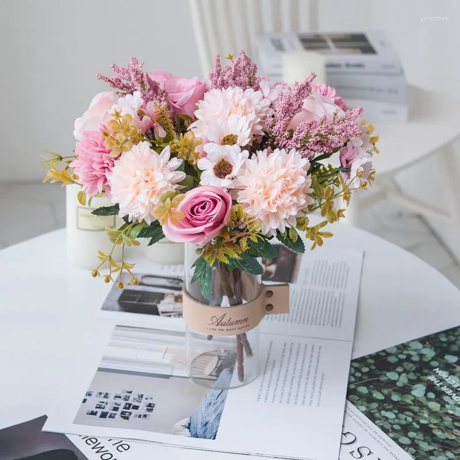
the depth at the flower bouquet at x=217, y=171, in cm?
91.5 cm.
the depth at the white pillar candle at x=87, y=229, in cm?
124.0 cm.
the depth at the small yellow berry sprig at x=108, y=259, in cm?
95.0 cm.
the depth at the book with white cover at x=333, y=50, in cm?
165.8 cm.
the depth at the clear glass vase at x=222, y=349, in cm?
108.5 cm.
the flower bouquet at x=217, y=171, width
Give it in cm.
28.6 cm.
